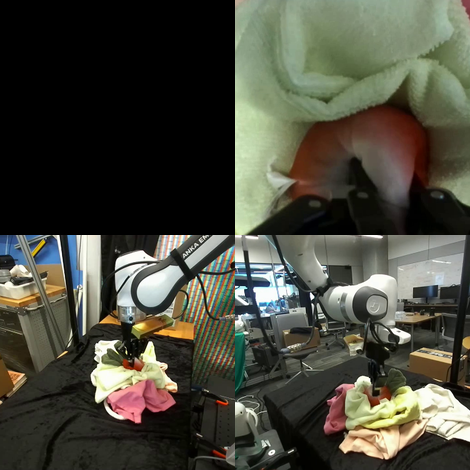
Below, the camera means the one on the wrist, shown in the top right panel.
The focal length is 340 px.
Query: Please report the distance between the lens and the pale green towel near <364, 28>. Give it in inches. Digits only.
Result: 5.9
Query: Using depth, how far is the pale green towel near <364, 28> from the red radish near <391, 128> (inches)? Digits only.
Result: 1.8
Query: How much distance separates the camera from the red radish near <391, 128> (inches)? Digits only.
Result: 5.9
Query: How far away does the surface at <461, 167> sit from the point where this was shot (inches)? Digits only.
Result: 6.5
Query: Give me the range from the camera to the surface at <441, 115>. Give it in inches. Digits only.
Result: 6.2
